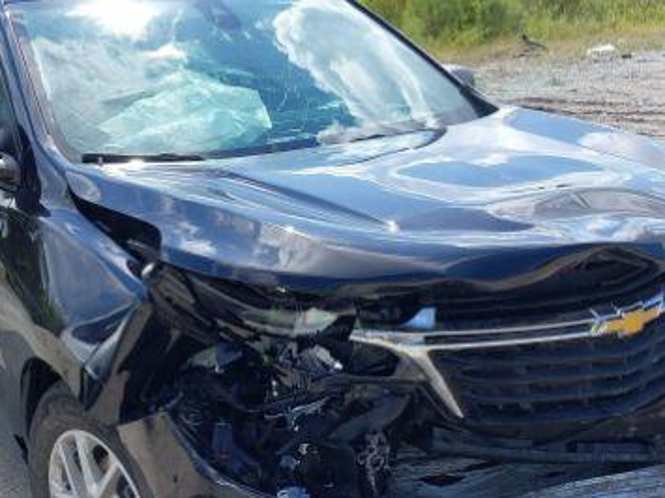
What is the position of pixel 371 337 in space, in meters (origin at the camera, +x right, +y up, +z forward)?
(0.09, -0.20, 2.49)

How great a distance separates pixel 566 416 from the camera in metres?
2.58

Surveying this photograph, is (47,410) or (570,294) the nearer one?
(570,294)

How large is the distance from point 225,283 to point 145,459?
18.9 inches

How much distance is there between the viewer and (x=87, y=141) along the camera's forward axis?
3.37 m

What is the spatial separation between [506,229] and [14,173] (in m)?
1.57

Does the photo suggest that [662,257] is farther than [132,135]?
No

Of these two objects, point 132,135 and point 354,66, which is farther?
point 354,66

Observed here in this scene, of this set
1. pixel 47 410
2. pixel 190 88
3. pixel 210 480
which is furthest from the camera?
pixel 190 88

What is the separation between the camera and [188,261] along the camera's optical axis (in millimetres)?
2625

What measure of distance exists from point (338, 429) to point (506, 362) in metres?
0.42

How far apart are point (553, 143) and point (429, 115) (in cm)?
58

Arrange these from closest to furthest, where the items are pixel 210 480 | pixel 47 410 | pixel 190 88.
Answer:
pixel 210 480 → pixel 47 410 → pixel 190 88

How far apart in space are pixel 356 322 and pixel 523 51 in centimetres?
2096

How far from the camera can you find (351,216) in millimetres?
2712

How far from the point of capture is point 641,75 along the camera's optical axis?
59.1 feet

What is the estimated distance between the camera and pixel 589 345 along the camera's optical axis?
2.60m

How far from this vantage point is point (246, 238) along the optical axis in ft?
8.63

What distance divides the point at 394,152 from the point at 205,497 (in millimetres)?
1357

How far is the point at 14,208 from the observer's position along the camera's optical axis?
3.32 m

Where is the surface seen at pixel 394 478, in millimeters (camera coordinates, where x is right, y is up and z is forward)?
(150, -556, 2642)

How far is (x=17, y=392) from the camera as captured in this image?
3337 mm

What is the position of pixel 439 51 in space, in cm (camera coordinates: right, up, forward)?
(214, 396, 2244)
